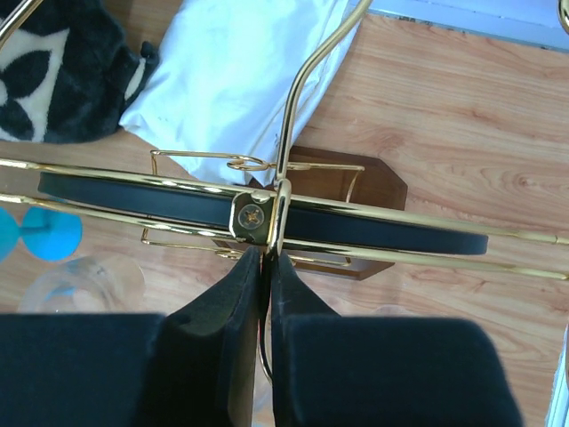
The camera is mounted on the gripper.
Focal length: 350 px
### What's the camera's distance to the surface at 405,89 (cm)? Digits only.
39.6

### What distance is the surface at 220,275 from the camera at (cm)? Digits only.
40.4

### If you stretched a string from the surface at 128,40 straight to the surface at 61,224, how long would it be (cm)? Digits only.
23.3

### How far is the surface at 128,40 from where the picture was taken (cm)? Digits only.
40.9

